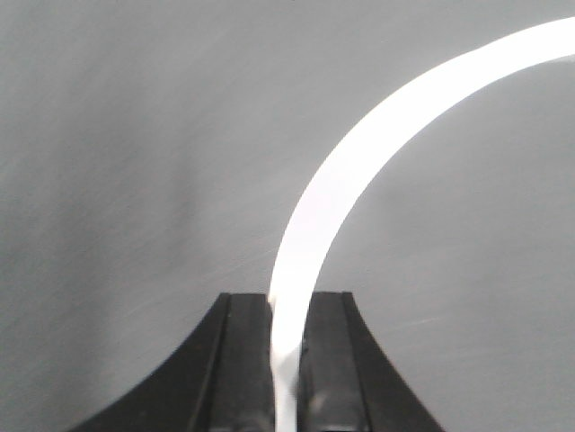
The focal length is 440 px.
Query: Is the surface at <376, 31> more distant from the camera than 0.69 metres?
A: Yes B: No
Result: B: No
Query: Depth to the surface at <566, 319>, please.
A: 0.186 metres B: 0.059 metres C: 0.104 metres D: 0.332 metres
Result: D: 0.332 metres
Query: Are the camera and the surface at <449, 164> separated by more than 0.25 metres?
A: No B: Yes
Result: B: Yes
Query: Distance between the surface at <449, 164> and the surface at <140, 220> please
A: 0.134 metres B: 0.238 metres C: 0.075 metres
Result: B: 0.238 metres
